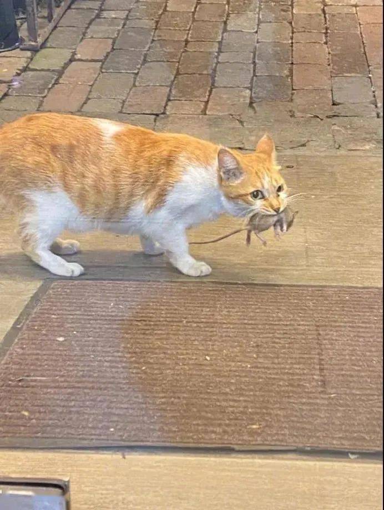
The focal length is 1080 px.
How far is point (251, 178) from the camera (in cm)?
143.9
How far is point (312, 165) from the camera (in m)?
1.574
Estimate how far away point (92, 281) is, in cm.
148.7
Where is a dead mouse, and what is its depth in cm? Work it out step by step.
Pixel: (262, 225)
Endpoints: (189, 243), (297, 213)
Span in the image = sqrt((297 - 189)^2 + (243 - 213)^2) = 112 px
True span ≈ 15.5 cm
Distance = focal length * true span / span in the image = 1080 * 15.5 / 112 = 149.5 cm
